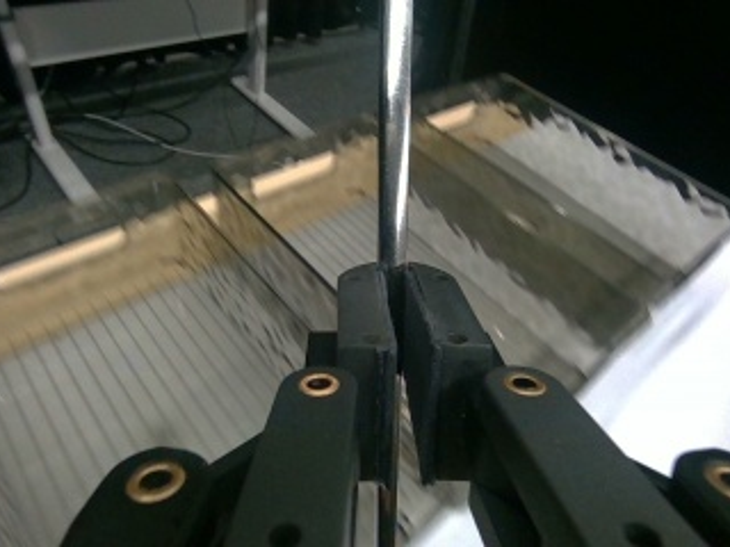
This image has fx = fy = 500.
The surface at (169, 224) lies at roughly 0.339m from the camera.
Between the surface at (687, 181) and the surface at (242, 267), the distance is 0.385m.
The surface at (140, 242) lies at a distance from the surface at (473, 452) of about 0.317m.
From the viewpoint of this photo, the surface at (473, 452) is 0.077m away.
The surface at (687, 181) appears at a camera distance of 0.433m.
The surface at (487, 251) sits 0.383m from the camera.
Comparing the surface at (696, 119) and the surface at (242, 267), the more distant object is the surface at (696, 119).
